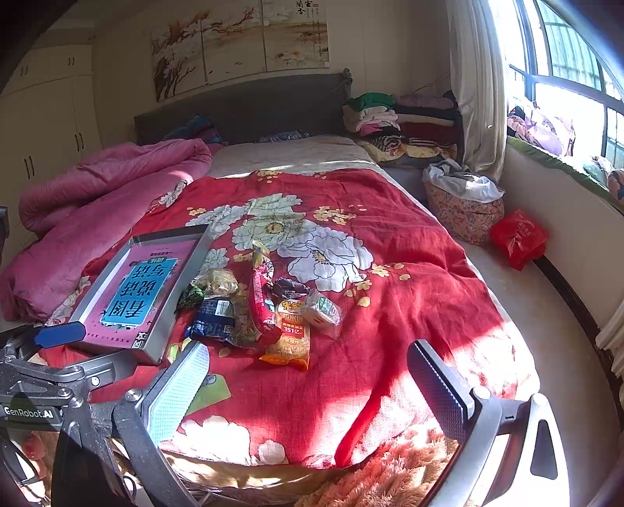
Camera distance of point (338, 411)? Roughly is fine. Roughly 200 mm from the viewpoint.
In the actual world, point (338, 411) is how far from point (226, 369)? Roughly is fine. The distance is about 129 mm.
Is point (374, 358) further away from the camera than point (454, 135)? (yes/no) no
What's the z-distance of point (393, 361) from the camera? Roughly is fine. Somewhere near 230 mm.
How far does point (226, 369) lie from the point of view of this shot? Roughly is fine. Close to 240 mm.
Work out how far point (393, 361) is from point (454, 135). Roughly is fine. It comes to 1860 mm.
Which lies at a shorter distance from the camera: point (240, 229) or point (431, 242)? Point (431, 242) is closer.
